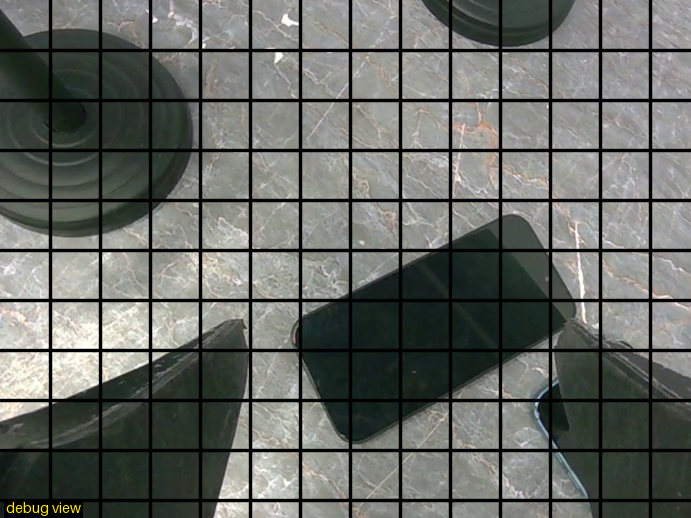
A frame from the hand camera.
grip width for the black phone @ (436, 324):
7.1 cm.
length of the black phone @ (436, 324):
14.6 cm.
